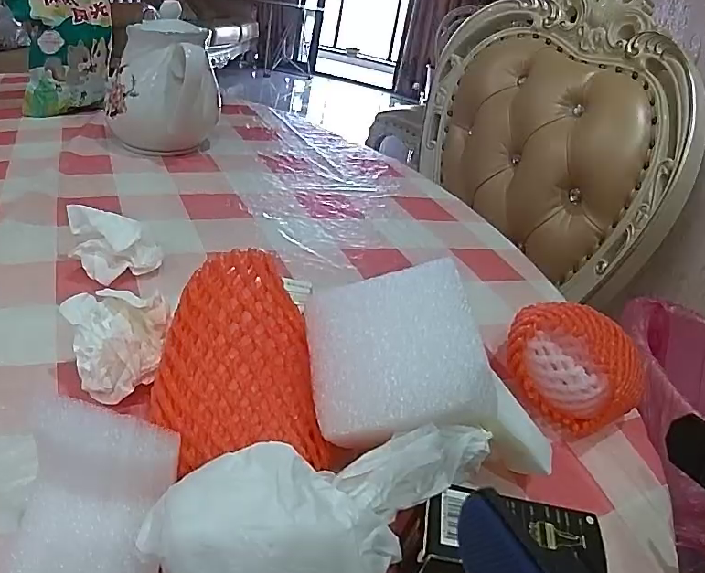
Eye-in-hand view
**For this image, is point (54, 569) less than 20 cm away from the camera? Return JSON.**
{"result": true}

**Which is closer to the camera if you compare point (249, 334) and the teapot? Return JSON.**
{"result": "point (249, 334)"}

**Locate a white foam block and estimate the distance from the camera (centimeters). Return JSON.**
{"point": [394, 352], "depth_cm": 21.5}

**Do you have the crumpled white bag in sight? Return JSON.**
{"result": true}

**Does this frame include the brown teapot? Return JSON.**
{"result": false}

